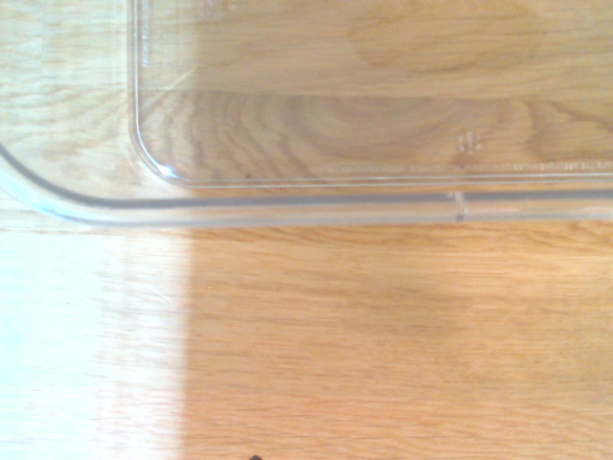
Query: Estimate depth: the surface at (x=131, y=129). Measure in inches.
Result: 9.5
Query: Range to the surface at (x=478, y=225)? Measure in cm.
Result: 23.7
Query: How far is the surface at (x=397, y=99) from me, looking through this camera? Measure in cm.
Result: 23.9
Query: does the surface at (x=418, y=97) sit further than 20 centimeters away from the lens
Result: yes
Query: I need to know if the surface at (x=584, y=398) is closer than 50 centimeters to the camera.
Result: yes
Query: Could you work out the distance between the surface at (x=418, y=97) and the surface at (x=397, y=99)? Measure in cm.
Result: 0.8
